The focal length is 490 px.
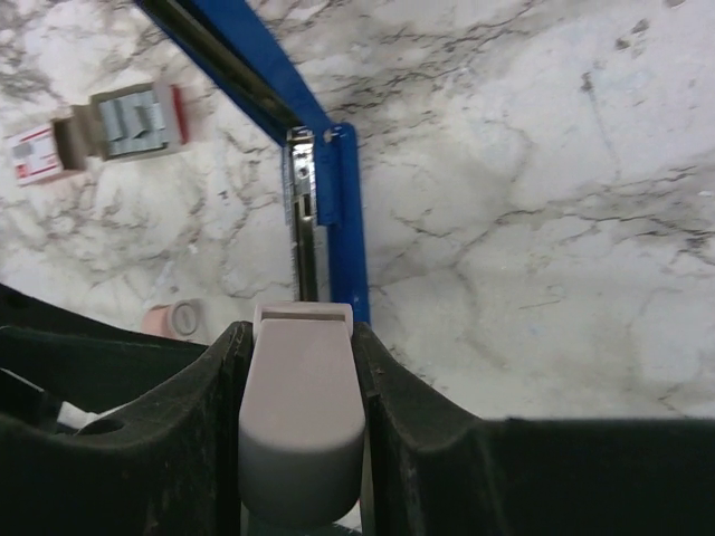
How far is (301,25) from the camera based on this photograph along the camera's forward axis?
23.9 cm

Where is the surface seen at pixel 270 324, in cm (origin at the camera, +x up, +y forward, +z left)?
(-1.5, 13.1, 2.4)

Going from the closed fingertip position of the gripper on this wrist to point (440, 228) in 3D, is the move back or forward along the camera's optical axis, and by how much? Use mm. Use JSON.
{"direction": "forward", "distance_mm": 83}

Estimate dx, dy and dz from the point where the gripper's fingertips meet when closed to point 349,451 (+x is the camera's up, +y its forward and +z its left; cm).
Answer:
(-1.5, -5.8, -1.5)

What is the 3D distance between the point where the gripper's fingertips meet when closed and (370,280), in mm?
110

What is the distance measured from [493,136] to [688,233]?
8.2 cm

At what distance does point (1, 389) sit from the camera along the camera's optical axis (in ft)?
0.578

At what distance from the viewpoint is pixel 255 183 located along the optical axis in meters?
0.273

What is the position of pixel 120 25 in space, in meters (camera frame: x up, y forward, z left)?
(0.152, 0.291, 0.148)

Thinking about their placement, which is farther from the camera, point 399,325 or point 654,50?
point 399,325

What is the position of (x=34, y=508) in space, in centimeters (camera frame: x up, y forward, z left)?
(-2.1, 4.0, 2.8)

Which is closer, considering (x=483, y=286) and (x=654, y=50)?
(x=654, y=50)

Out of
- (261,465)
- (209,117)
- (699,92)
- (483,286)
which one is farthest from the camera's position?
(209,117)

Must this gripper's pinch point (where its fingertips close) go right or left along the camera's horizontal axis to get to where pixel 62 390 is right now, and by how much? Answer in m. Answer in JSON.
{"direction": "left", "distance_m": 0.103}

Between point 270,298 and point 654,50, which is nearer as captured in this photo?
point 654,50

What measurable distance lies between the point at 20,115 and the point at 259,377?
1.239 ft

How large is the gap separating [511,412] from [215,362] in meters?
0.176

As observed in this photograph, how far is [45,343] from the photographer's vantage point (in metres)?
0.165

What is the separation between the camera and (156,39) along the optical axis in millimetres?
281

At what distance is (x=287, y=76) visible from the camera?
0.188 m

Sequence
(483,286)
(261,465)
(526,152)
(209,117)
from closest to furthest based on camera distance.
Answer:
(261,465)
(526,152)
(483,286)
(209,117)

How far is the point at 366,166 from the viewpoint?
24.1cm

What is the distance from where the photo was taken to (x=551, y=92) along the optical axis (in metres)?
0.199

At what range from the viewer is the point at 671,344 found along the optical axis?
7.92 inches

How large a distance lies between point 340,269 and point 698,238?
0.487 ft

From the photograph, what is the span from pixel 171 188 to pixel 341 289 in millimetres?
138

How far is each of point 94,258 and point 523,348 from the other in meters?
0.309
